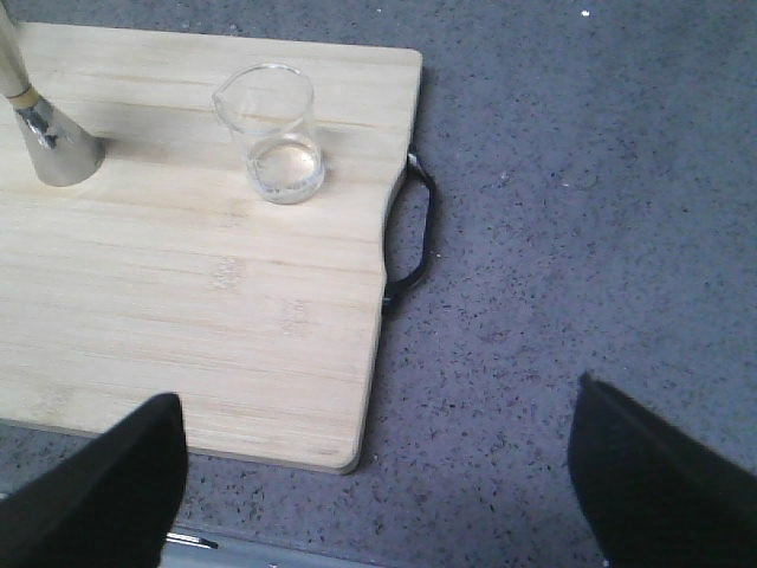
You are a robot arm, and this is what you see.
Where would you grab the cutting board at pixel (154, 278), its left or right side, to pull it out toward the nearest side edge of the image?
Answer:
left
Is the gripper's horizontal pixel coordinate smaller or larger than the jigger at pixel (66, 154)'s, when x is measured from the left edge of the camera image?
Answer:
larger
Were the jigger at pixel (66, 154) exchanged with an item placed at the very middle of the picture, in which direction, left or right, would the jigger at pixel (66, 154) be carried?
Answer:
right
